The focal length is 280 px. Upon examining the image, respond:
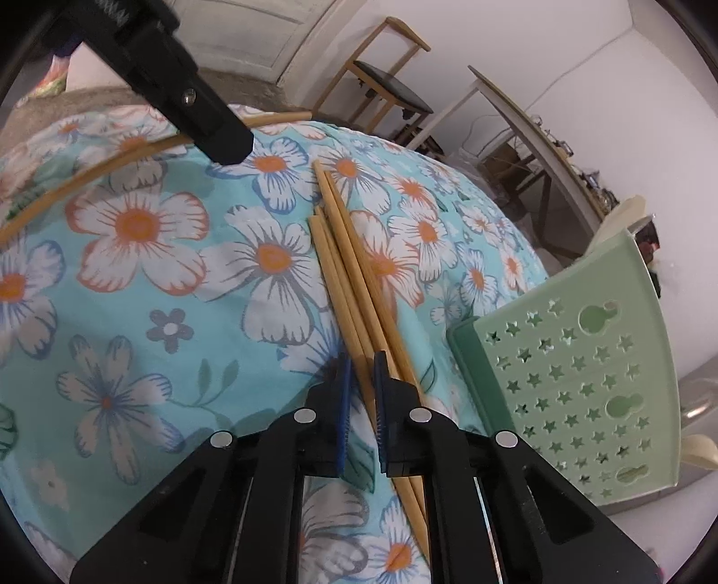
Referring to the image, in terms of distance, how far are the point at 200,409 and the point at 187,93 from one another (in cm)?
10.6

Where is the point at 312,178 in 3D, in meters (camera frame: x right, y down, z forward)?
(-0.033, -0.072, 0.157)

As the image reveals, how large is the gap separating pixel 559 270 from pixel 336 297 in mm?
1415

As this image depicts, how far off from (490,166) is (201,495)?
5.936 ft

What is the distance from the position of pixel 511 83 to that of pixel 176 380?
2345mm

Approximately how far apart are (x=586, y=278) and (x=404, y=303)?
0.344 feet

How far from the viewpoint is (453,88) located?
1.356 metres

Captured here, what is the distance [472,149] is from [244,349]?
227.6 centimetres

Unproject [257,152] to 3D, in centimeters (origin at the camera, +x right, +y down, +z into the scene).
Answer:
(-6.4, -8.4, 13.8)

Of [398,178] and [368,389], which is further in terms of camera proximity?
[398,178]

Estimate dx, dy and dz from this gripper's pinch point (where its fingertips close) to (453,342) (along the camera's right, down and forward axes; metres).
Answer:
(0.058, -0.005, 0.053)

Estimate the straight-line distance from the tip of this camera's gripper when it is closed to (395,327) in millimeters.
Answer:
25

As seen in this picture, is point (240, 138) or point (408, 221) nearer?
point (240, 138)

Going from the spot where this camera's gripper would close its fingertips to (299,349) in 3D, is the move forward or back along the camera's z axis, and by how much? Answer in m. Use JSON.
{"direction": "back", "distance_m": 0.022}

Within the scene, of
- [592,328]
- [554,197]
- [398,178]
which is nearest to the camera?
[592,328]

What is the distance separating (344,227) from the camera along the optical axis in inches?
5.72

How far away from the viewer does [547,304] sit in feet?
0.444

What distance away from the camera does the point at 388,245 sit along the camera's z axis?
16.3 cm

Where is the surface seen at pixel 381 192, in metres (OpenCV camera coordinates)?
(0.010, -0.071, 0.180)

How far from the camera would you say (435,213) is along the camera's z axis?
217mm

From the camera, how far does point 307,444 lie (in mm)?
69

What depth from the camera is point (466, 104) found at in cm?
149.7

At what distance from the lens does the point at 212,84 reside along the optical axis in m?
0.863

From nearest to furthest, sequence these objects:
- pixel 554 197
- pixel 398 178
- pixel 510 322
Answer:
pixel 510 322 → pixel 398 178 → pixel 554 197

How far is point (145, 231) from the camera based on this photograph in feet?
0.276

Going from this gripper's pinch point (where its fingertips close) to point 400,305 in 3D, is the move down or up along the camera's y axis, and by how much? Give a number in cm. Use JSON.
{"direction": "up", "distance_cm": 3.1}
